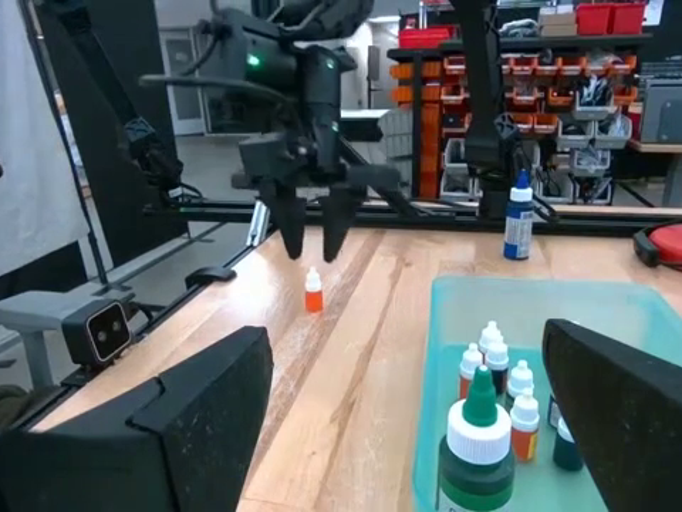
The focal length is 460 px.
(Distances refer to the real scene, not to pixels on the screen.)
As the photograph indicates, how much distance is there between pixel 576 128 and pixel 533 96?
244 mm

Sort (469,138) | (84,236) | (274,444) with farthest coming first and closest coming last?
(84,236), (469,138), (274,444)

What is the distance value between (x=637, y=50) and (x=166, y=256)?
270.3 cm

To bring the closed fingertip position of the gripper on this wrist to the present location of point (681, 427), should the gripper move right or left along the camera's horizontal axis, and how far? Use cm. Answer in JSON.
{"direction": "right", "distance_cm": 3.4}

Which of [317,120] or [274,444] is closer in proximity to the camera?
[274,444]

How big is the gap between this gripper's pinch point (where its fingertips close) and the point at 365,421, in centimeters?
25.1

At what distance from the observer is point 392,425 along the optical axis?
0.33m

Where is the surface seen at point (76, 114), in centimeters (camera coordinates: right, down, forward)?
(-132.0, -70.6, 235.6)

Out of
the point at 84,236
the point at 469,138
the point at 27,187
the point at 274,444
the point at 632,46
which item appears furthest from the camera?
the point at 84,236

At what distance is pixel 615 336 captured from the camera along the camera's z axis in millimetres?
388

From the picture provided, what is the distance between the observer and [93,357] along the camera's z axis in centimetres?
40.6

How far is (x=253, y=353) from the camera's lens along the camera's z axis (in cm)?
8.9

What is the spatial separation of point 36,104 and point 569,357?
2584mm

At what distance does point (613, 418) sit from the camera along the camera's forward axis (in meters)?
0.08

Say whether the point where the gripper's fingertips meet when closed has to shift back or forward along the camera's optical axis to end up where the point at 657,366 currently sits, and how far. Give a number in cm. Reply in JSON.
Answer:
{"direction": "back", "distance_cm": 3.3}

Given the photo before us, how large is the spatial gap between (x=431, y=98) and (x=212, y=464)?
93.02 inches

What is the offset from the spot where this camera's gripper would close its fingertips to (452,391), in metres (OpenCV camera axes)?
(0.073, 0.089, 0.254)

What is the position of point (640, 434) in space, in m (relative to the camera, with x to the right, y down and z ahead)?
(0.049, 0.029, 0.072)

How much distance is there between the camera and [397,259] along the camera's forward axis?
2.077 feet

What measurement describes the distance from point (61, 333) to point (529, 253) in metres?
0.56

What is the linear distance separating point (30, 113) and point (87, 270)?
0.84 meters

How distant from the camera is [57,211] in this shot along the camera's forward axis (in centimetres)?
228.1

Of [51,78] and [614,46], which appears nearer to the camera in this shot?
[614,46]

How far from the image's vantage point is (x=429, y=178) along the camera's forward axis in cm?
235.5

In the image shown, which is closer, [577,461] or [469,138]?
[577,461]

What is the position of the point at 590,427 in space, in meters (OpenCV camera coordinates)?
(0.048, 0.033, 0.085)

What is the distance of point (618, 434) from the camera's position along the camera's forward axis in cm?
7.8
